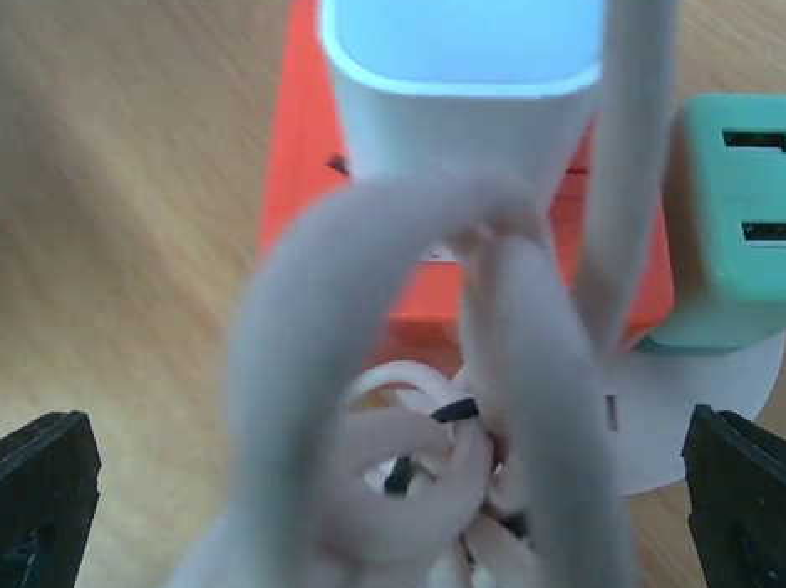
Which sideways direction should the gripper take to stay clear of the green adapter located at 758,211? left
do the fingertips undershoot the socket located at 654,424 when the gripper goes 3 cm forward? yes
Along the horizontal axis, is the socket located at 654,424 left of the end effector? no
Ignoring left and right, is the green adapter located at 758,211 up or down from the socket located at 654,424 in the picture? up
